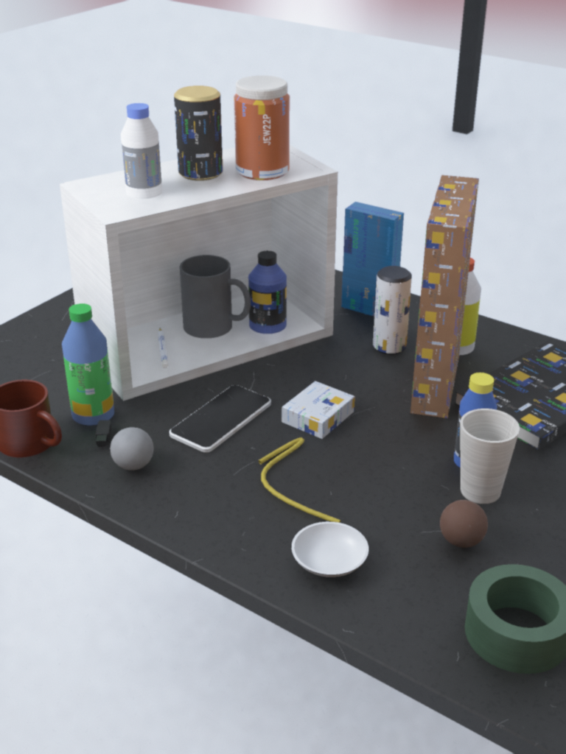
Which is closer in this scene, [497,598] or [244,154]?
[497,598]

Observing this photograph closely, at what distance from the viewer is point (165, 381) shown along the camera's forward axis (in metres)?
1.49

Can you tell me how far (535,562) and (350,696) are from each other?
0.83m

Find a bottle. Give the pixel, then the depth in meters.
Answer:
(141, 154), 1.354 meters

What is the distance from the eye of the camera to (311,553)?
1186mm

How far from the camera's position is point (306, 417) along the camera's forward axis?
1386 mm

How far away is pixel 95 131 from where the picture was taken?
4.61 metres

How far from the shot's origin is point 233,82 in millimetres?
5280

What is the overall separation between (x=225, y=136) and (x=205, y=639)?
302.7cm

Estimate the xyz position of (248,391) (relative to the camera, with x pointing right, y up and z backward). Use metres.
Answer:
(-0.051, -0.021, -1.473)

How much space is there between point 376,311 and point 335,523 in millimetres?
453

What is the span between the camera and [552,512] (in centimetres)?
125.4

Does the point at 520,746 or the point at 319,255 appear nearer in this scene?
the point at 520,746

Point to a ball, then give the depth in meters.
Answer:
(132,448), 1.291 meters

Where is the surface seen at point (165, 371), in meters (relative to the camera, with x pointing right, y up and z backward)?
(-0.178, 0.008, -1.503)

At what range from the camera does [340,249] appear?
11.625 ft

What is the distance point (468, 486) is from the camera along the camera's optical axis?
4.144 feet

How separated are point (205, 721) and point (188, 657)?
0.16 metres

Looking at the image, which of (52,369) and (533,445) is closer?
(533,445)
